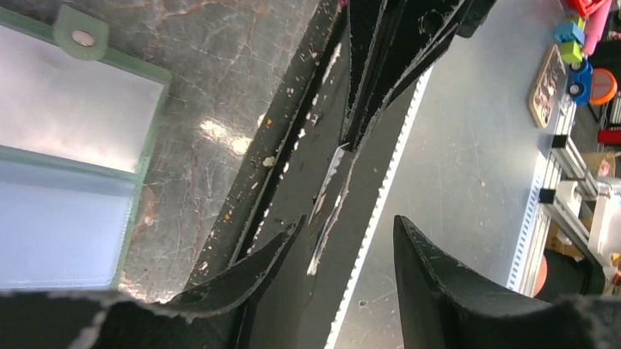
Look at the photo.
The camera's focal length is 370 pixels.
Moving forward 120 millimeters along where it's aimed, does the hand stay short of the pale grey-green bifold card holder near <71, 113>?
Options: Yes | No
No
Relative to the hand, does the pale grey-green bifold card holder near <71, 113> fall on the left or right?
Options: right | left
left
